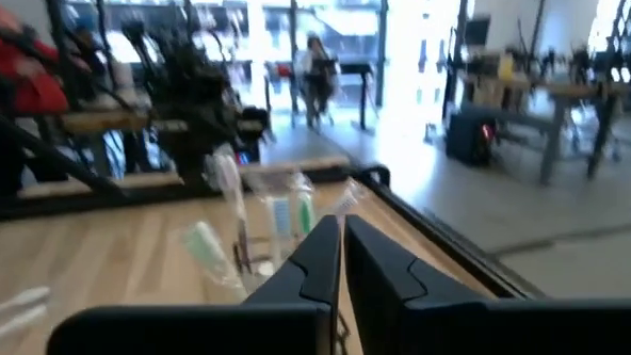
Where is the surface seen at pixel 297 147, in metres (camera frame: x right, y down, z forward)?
(-0.189, -0.323, 3.739)

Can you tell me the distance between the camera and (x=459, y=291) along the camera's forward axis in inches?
2.45

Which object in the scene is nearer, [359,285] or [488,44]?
[359,285]

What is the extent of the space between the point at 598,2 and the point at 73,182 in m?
4.526

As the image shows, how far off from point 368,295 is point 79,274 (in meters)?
0.524

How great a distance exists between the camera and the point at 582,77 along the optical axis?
2.914 meters

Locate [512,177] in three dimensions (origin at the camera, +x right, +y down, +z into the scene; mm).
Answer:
(1727, -1, 3039)

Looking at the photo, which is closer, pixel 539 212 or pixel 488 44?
pixel 539 212

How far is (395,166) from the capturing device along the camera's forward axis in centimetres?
325.7

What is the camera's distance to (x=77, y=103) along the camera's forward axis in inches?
63.62

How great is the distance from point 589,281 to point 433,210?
944 mm

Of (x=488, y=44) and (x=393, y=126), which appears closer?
(x=488, y=44)

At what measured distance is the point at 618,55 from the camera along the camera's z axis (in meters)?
2.913

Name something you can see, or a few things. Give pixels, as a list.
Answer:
- holder [268, 241]

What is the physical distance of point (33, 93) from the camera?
1.546 m

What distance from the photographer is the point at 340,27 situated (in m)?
4.438

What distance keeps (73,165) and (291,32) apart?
4158mm

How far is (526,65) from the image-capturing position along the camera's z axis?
11.428ft
